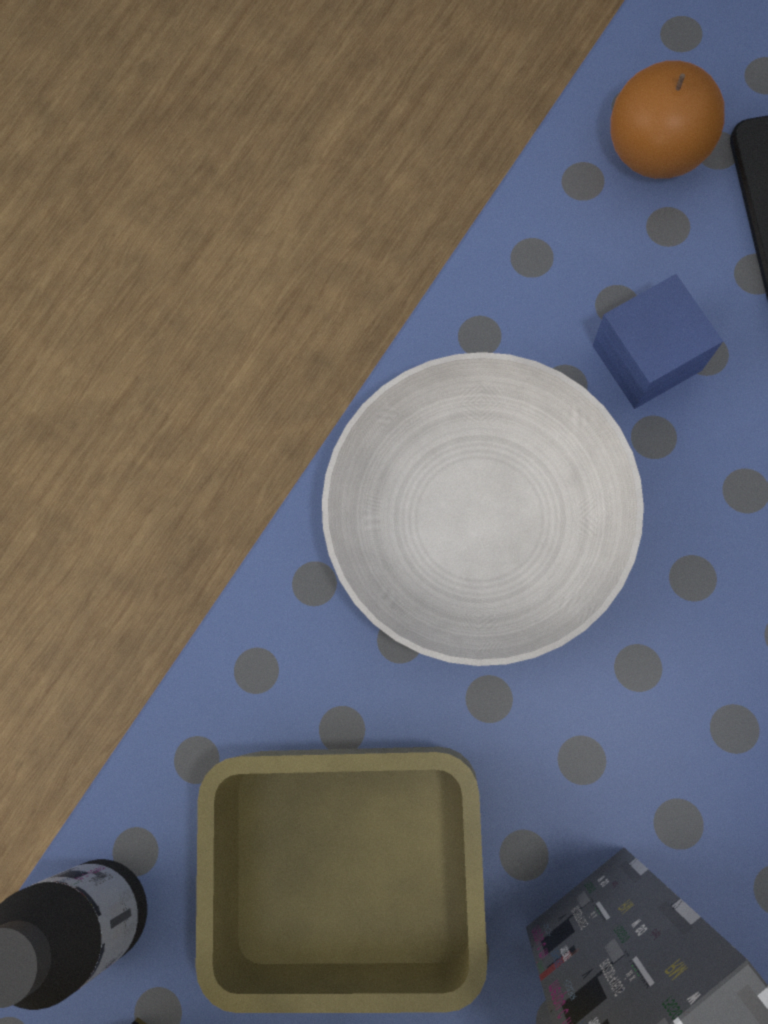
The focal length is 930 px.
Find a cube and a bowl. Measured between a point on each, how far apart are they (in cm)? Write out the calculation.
Cube: pixel (655, 341), depth ≈ 46.8 cm
Bowl: pixel (482, 509), depth ≈ 49.8 cm
Difference across the image ≈ 11.9 cm
Depth difference = 49.8 − 46.8 = 3.0 cm
Total distance = √(difference across the image² + depth difference²) = √(11.9² + 3.0²) = 12.3 cm
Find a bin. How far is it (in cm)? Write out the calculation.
Position in the image: (340, 882)
Edges: (197, 880), (482, 880)
Size in the image = 482 − 197 = 285 px
Physical size ≈ 12.9 cm
Distance from the camera = focal length × physical size ÷ size in the image = 930 × 12.9 ÷ 285 = 42.1 cm
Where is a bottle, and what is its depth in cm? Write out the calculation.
Position in the image: (67, 932)
Edges: (42, 880), (86, 982)
Size in the image = √((86 − 42)² + (982 − 880)²) = 111 px
Physical size ≈ 4.7 cm
Distance from the camera = focal length × physical size ÷ size in the image = 930 × 4.7 ÷ 111 = 39.4 cm
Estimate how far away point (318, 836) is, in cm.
47.3
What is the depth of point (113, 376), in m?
1.487
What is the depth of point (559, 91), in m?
1.522
